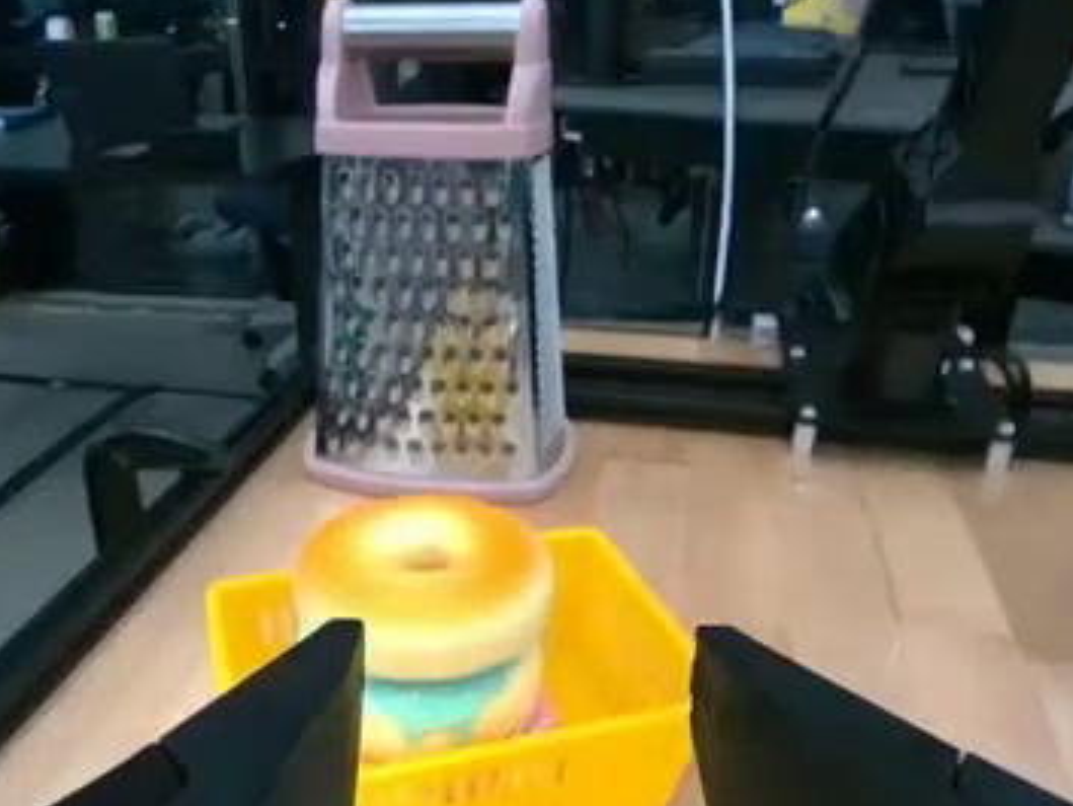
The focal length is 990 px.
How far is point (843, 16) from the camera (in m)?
1.15
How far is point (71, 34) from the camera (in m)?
3.21
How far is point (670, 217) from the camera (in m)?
1.34
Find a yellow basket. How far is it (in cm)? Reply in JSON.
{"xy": [478, 801], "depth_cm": 29.4}
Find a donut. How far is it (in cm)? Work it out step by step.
Location: (427, 564)
Edges: (296, 588), (551, 588)
Span in the image = 551 - 296 = 255 px
True span ~ 7.8 cm
Depth = focal length * true span / span in the image = 990 * 7.8 / 255 = 30.3 cm
